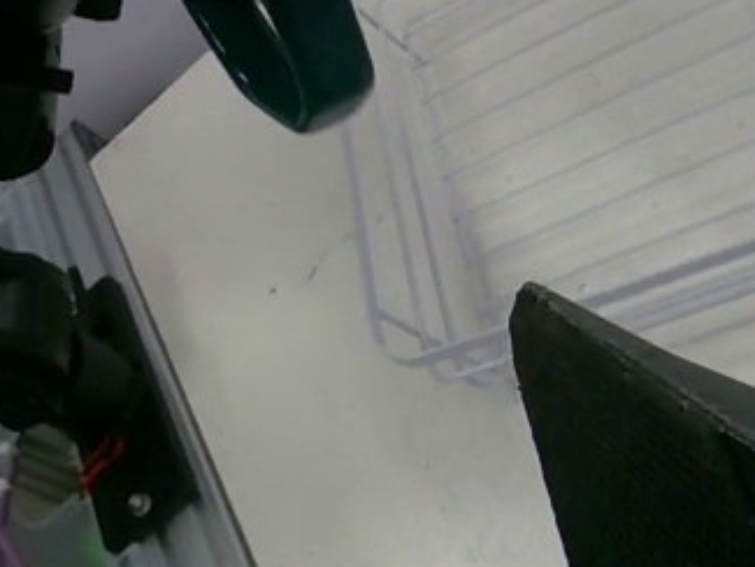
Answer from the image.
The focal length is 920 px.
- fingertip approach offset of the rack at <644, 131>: 252 millimeters
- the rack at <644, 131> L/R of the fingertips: right
